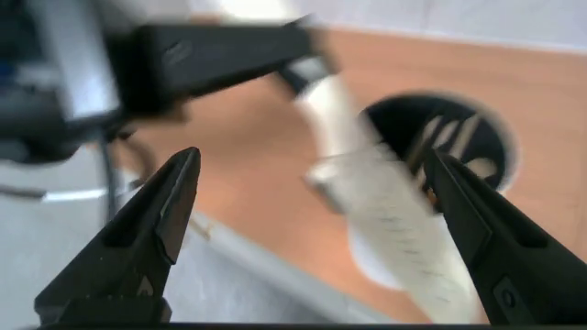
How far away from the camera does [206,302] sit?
4.333 ft

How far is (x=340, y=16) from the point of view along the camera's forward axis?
2.535ft

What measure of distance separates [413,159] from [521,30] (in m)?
0.52

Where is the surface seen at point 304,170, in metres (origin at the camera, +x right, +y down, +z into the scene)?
(0.025, 0.011, 0.554)

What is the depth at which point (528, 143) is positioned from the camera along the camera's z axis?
488 mm

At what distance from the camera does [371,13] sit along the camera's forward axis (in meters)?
0.72

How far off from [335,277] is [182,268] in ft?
4.03

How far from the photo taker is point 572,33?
546mm

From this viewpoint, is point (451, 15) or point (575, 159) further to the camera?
point (451, 15)

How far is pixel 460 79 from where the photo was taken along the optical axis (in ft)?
2.04

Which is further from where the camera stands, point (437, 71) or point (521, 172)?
point (437, 71)

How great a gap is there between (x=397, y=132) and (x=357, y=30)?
0.57 meters

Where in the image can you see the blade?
(368, 198)

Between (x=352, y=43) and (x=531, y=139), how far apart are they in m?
0.47

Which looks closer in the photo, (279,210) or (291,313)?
(279,210)

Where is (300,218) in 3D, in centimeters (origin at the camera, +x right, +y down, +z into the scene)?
(1.5, 8.8, 49.3)

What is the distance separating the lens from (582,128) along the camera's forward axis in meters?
0.48

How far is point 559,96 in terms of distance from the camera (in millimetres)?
532
